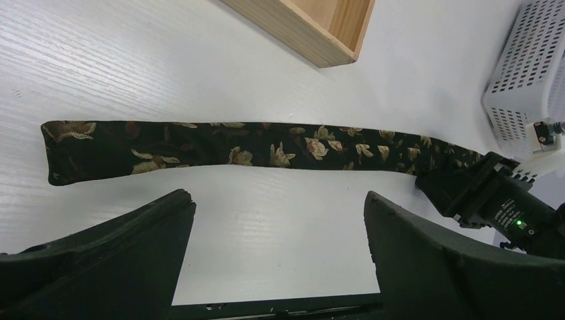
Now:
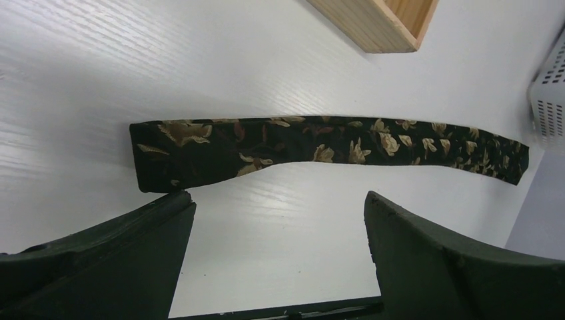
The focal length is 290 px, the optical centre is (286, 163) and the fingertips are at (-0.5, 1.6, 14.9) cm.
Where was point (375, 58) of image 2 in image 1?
[328, 72]
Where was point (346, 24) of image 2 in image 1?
[295, 44]
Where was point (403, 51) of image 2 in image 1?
[346, 63]
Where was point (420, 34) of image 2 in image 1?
[357, 48]
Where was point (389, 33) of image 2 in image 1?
[330, 49]
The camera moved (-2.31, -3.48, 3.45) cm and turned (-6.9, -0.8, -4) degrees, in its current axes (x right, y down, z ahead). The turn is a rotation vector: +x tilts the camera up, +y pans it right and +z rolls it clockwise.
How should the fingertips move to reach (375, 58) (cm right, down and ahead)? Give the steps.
Match in image 1: (328, 72)
Lens distortion: small
Corrected for the turn = (328, 72) rotated by (6.9, 0.8, 4) degrees = (342, 35)
Disparity in x = 342 - 375 = -33 px
Pixels from centre = 342 - 286 = 56 px
Depth = (focal length · move right - pixels from centre · move ahead) / disparity = (290 · (-2.31) - 56 · 3.45) / (-33) = (-669.9 - 193.2) / (-33) = -863.1 / (-33) = 26.2 cm
Right of the camera = (x - centre x) · depth / focal length = (375 - 286) · 26.2 / 290 = 8.0 cm
Down from the camera = (y - centre y) · depth / focal length = (58 - 163) · 26.2 / 290 = -9.5 cm
Offset = (right, down, depth) - fingertips = (8.0, -9.5, 26.2) - (-0.5, 1.6, 14.9) = (8.5, -11.1, 11.3) cm
Is that point where the fingertips would close? no
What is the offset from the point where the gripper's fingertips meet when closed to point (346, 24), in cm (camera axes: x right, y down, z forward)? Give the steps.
Match in image 1: (295, 44)
Lens distortion: small
Corrected for the turn = (295, 44) rotated by (6.9, 0.8, 4) degrees = (310, 2)
Disparity in x = 310 - 346 = -36 px
Pixels from centre = 310 - 286 = 24 px
Depth = (focal length · move right - pixels from centre · move ahead) / disparity = (290 · (-2.31) - 24 · 3.45) / (-36) = (-669.9 - 82.8) / (-36) = -752.7 / (-36) = 20.9 cm
Right of the camera = (x - centre x) · depth / focal length = (346 - 286) · 20.9 / 290 = 4.3 cm
Down from the camera = (y - centre y) · depth / focal length = (24 - 163) · 20.9 / 290 = -10.0 cm
Offset = (right, down, depth) - fingertips = (4.3, -10.0, 20.9) - (-0.5, 1.6, 14.9) = (4.8, -11.6, 6.0) cm
Is that point where the fingertips would close? no
